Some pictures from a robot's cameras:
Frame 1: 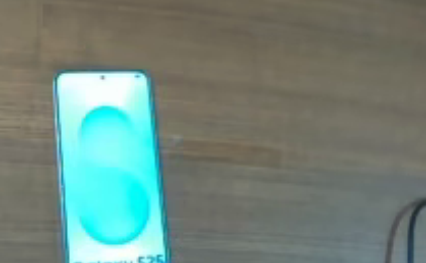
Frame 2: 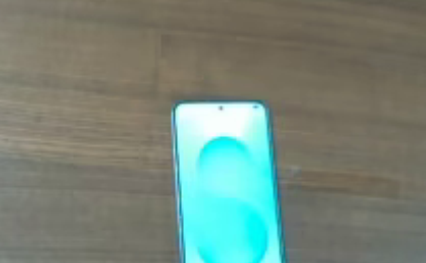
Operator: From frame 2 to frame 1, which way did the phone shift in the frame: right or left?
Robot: left
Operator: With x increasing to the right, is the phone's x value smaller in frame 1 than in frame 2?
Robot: yes
